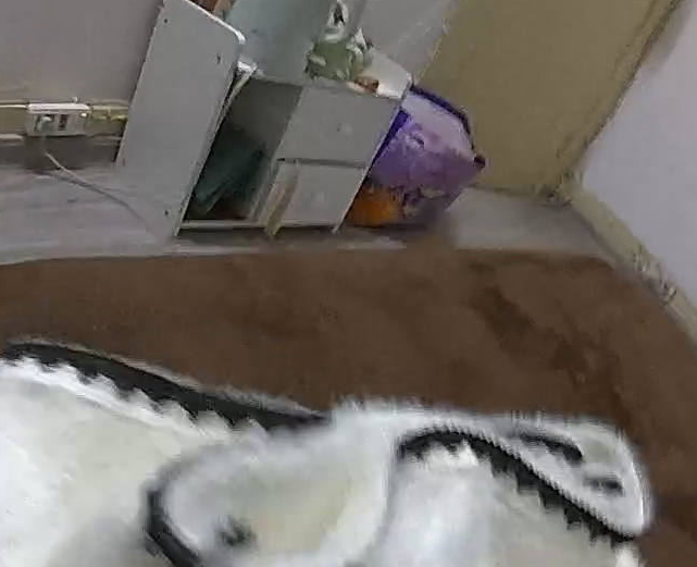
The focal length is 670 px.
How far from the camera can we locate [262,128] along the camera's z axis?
3.822 feet

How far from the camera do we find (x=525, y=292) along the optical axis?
0.52 m

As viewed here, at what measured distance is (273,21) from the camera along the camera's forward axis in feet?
3.34

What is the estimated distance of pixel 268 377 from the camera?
0.982 ft

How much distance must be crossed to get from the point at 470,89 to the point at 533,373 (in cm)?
154.6

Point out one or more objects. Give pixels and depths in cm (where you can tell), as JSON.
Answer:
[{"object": "purple bag", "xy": [423, 161], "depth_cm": 143.7}, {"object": "small white cabinet", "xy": [271, 139], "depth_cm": 116.5}, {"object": "trimmed strip", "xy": [521, 466]}]

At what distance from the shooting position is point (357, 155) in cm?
130.7

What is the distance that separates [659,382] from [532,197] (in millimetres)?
2007

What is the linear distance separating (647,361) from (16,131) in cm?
107.6

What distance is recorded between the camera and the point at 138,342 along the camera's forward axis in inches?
10.87

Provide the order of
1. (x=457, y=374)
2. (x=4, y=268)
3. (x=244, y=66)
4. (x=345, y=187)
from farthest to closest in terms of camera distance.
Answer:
(x=345, y=187) > (x=244, y=66) > (x=457, y=374) > (x=4, y=268)

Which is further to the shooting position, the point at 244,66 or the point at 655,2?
the point at 655,2

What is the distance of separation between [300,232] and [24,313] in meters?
1.11

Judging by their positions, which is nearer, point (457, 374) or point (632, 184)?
point (457, 374)

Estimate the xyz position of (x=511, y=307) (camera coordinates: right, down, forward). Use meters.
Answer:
(0.121, 0.014, 0.484)

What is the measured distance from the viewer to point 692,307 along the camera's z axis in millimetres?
2171

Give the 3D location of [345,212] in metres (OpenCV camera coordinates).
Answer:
(-0.004, -0.150, 1.404)

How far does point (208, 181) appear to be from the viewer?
114.4 centimetres
